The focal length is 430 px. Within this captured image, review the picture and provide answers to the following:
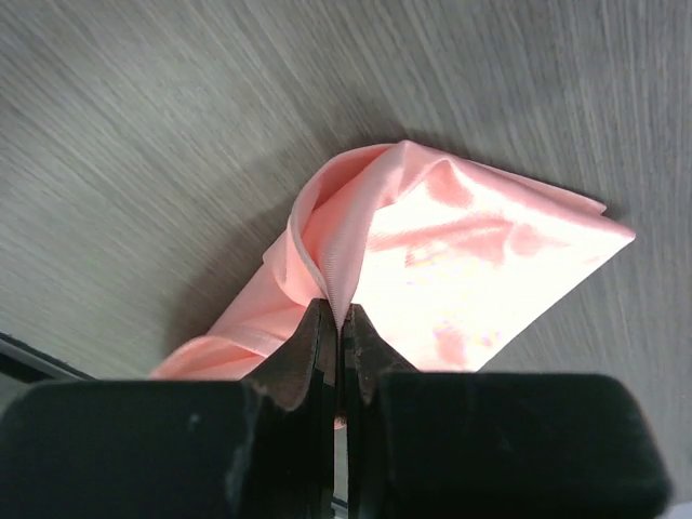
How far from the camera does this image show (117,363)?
10.95 inches

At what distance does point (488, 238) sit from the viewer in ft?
0.712

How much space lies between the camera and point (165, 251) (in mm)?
212

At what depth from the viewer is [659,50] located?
0.158 meters

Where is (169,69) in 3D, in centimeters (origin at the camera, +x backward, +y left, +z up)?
(-15.2, 6.4, 6.9)

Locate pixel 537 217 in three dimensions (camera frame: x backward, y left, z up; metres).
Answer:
(-0.205, -0.092, 0.021)

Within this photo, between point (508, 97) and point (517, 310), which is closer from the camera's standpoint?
point (508, 97)

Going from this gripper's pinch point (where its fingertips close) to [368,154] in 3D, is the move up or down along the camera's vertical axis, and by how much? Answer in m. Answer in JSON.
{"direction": "up", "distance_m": 0.063}

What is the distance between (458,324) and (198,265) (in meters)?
0.165

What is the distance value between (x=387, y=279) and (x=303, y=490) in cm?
17.4

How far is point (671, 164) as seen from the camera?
7.66 inches

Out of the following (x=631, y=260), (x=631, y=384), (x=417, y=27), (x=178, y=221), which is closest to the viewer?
(x=417, y=27)

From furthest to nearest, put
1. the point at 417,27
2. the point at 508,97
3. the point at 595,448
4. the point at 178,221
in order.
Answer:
the point at 178,221 > the point at 508,97 > the point at 417,27 > the point at 595,448

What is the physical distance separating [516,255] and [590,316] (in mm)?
91

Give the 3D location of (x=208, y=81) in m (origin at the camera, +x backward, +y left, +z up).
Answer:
(-0.156, 0.051, 0.067)

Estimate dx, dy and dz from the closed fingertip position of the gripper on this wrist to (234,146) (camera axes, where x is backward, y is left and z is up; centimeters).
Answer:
(-2.5, 4.3, 6.6)

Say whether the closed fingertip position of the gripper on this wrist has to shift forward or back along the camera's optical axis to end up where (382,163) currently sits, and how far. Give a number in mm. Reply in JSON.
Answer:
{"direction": "forward", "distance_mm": 24}

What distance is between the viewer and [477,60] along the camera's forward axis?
0.513 ft

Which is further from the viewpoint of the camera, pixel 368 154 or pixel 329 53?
pixel 368 154

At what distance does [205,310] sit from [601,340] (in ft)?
0.871

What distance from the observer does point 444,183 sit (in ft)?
0.621

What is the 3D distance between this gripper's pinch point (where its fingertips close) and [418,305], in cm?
11.7

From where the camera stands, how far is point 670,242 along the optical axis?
0.756 ft

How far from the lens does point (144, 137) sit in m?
0.170

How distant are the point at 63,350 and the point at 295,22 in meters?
0.244

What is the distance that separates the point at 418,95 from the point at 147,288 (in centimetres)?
17.1

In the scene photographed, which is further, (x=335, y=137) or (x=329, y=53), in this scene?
(x=335, y=137)
